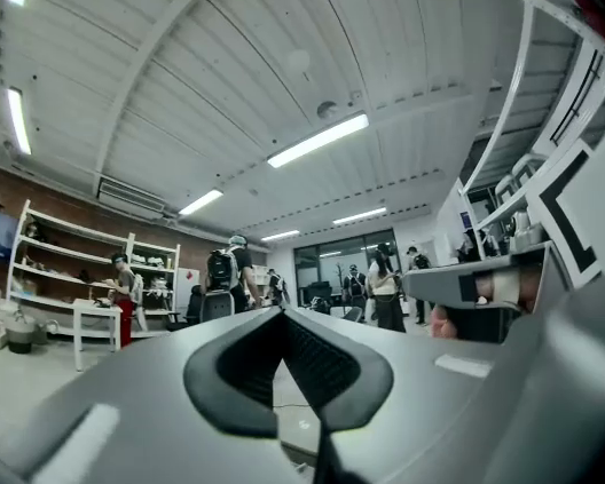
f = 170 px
### What's the distance from my viewpoint to the spot at (130, 306)? [m]
1.64

### Which one is closer up, the spot at (132, 263) or the spot at (159, 196)?
spot at (132, 263)

### At which pixel can you see a panelled ceiling, and how far away, in m?
(201, 72), 0.98 m

